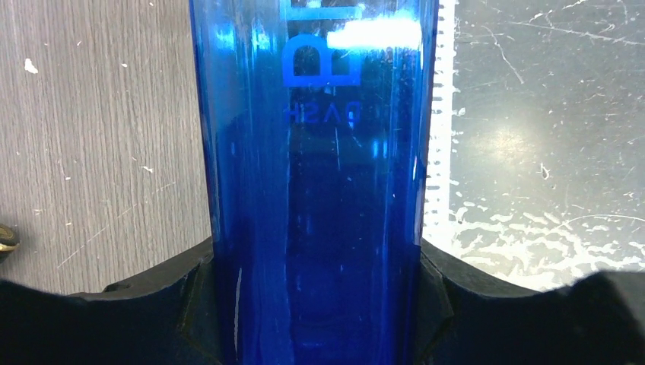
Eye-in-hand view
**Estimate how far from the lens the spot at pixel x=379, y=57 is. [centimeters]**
7.9 cm

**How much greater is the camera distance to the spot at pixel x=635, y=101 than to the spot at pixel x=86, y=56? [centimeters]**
7.0 cm

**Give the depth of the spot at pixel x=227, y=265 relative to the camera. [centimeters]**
8.9 cm

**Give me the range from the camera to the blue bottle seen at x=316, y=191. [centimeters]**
8.3 cm

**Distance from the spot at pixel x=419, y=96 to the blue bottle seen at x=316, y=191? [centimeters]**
3.5 cm

